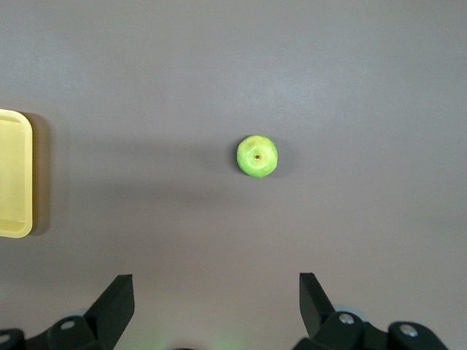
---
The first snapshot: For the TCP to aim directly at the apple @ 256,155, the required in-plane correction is 54 mm to the right and 56 mm up.
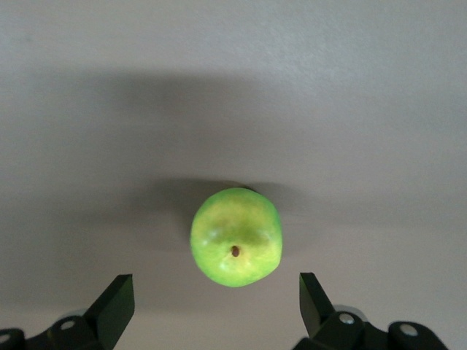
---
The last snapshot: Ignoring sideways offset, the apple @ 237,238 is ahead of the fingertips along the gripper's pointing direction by 51 mm.
